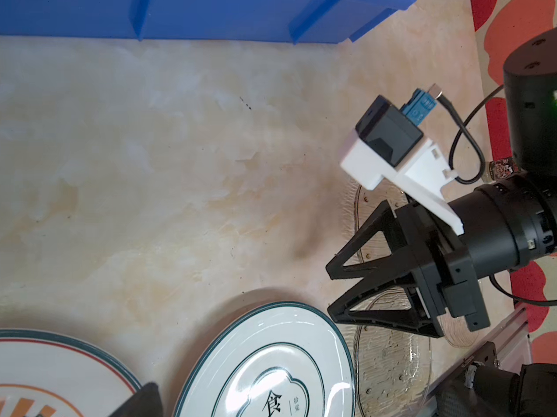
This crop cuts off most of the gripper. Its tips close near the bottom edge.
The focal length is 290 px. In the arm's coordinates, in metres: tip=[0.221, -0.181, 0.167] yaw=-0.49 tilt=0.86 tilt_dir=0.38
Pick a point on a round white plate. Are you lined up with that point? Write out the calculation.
Round white plate: pixel (264, 411)
Going straight down, the gripper lands at: (172, 328)
Error right in the image ~ 0.080 m
Error up in the image ~ -0.073 m
Image right, in the arm's axes = (cos(yaw), sin(yaw)) = (cos(-0.49), sin(-0.49)) = (0.882, -0.471)
Image up, in the arm's axes = (-sin(yaw), cos(yaw)) = (0.471, 0.882)
Move = error right * image right + error up * image up = 0.080 * (0.882, -0.471) + (-0.073) * (0.471, 0.882) = (0.036, -0.102) m
New position = tip + move = (0.221, -0.181) + (0.036, -0.102) = (0.257, -0.283) m
Distance to move = sqrt(0.036**2 + (-0.102)**2) = 0.108 m
Lined up (within 0.02 m)? 0.108 >= 0.02, so no
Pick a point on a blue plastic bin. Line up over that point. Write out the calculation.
Blue plastic bin: pixel (273, 6)
Going straight down, the gripper lands at: (172, 328)
Error right in the image ~ 0.046 m
Error up in the image ~ 0.233 m
Image right, in the arm's axes = (cos(yaw), sin(yaw)) = (cos(-0.49), sin(-0.49)) = (0.882, -0.471)
Image up, in the arm's axes = (-sin(yaw), cos(yaw)) = (0.471, 0.882)
Move = error right * image right + error up * image up = 0.046 * (0.882, -0.471) + 0.233 * (0.471, 0.882) = (0.150, 0.184) m
New position = tip + move = (0.221, -0.181) + (0.150, 0.184) = (0.371, 0.003) m
Distance to move = sqrt(0.150**2 + 0.184**2) = 0.237 m
Already lined up (within 0.02 m)? 0.237 >= 0.02, so no
